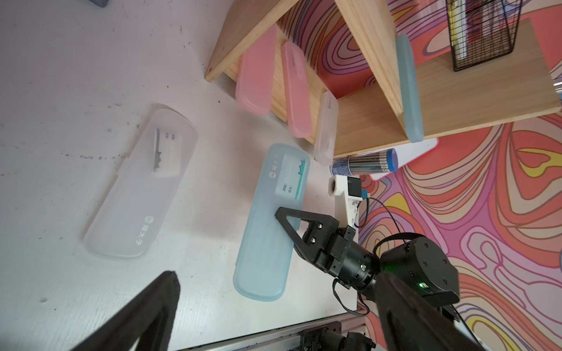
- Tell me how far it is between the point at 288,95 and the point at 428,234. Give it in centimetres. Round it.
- roughly 68 centimetres
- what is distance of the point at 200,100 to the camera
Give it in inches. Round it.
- roughly 15 inches
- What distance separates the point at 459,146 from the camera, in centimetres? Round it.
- roughly 73 centimetres
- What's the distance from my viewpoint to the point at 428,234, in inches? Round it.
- roughly 28 inches
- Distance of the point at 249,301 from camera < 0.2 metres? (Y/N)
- N
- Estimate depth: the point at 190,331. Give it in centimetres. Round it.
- roughly 32 centimetres
